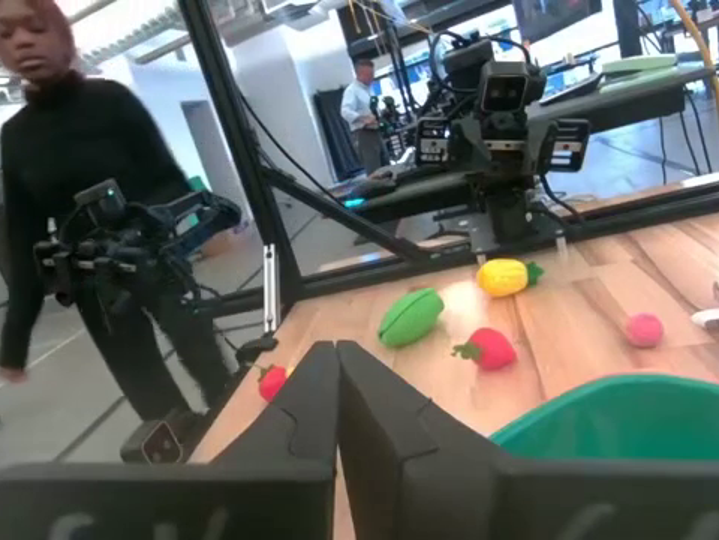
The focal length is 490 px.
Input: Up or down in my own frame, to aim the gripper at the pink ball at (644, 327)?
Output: Down.
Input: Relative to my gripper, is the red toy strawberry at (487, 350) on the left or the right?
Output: Right.
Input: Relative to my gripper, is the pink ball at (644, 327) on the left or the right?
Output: Right.
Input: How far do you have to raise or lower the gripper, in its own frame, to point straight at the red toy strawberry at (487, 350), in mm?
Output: Down 170 mm.
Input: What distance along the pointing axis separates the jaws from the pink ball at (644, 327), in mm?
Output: Approx. 271 mm.
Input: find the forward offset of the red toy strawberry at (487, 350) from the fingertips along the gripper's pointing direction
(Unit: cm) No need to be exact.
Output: Approx. 30 cm.
